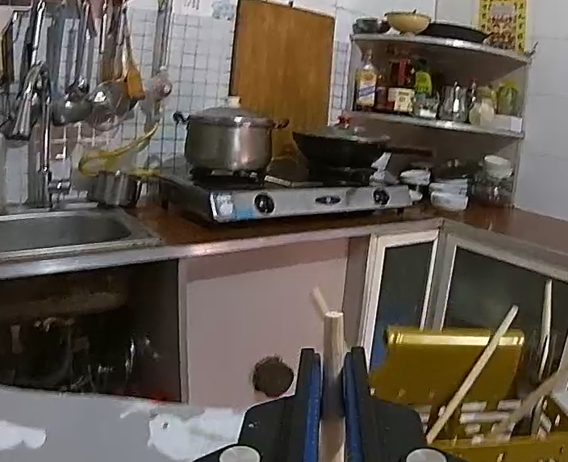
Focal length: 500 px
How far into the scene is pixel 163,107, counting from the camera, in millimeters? 1547mm.
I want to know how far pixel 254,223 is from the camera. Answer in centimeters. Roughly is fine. 127cm.
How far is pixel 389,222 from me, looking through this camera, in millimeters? 1463mm.
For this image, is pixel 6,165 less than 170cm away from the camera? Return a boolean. True
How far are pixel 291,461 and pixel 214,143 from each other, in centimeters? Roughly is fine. 128cm.
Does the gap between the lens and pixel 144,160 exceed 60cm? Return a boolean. True
